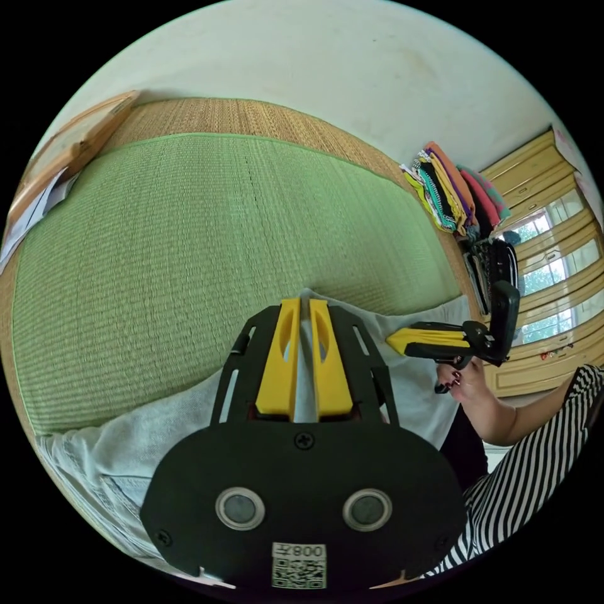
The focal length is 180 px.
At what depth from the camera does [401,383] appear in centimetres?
19.2

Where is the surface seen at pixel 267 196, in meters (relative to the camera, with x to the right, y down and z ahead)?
(-0.042, -0.124, 0.172)

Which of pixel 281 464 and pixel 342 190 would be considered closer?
pixel 281 464

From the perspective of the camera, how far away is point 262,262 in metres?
0.153

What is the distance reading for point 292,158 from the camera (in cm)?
21.0

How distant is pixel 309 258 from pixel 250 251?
0.200 ft

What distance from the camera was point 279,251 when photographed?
0.163 m

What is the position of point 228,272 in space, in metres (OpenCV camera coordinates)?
(-0.063, -0.030, 0.137)

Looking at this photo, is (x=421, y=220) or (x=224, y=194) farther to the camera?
(x=421, y=220)

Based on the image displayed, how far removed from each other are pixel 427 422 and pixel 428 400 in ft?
0.110

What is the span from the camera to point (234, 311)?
5.22 inches

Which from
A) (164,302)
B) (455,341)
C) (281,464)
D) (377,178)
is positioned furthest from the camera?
(377,178)

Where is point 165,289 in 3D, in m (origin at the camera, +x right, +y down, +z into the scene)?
(-0.105, -0.014, 0.110)

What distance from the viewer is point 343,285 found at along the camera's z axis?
0.622 ft

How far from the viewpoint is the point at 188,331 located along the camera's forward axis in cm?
11.3

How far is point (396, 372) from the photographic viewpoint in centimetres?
19.2

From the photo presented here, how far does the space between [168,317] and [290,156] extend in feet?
0.887

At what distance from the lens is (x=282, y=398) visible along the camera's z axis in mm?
65

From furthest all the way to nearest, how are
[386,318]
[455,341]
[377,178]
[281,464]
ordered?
[377,178] → [386,318] → [455,341] → [281,464]

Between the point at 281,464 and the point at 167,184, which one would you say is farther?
the point at 167,184

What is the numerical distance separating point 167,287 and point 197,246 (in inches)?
1.67

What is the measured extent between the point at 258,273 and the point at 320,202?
138mm

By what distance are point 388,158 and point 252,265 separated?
67.2 centimetres
